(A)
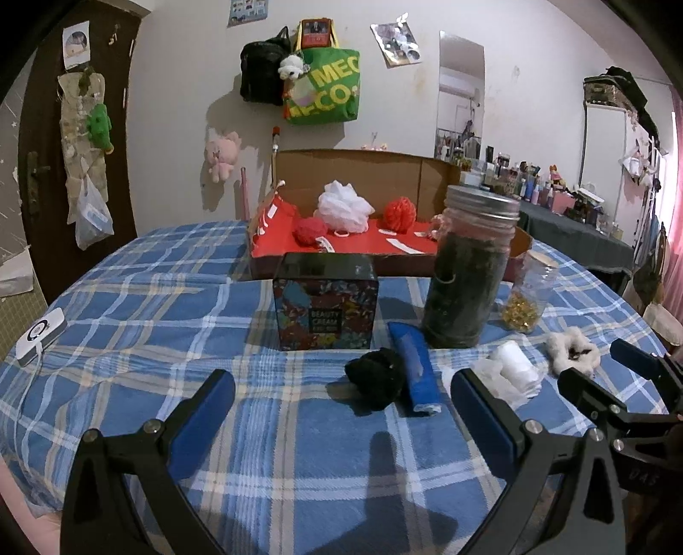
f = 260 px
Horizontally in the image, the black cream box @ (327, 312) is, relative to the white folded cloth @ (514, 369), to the left.
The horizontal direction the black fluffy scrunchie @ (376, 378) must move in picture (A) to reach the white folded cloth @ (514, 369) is right.
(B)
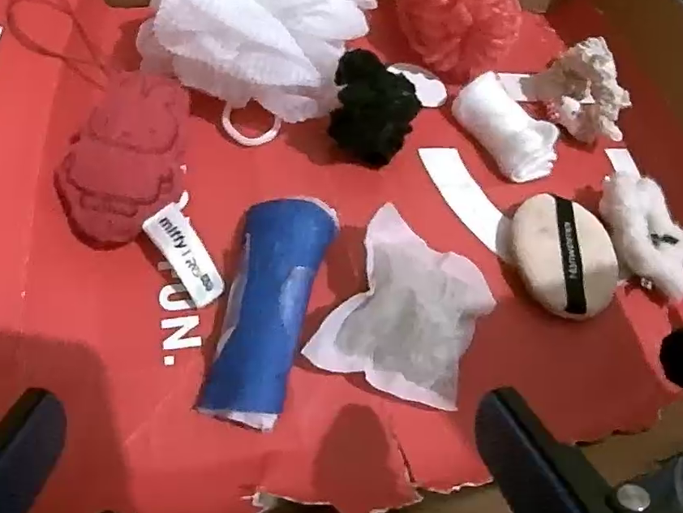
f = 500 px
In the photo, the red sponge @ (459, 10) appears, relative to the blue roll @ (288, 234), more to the right.
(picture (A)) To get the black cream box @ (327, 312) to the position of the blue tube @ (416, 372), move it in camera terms 5.9cm to the right, 3.8cm down and 1.6cm back.
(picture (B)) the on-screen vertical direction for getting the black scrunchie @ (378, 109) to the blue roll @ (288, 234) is down
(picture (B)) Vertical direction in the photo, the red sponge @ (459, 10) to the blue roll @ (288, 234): down.
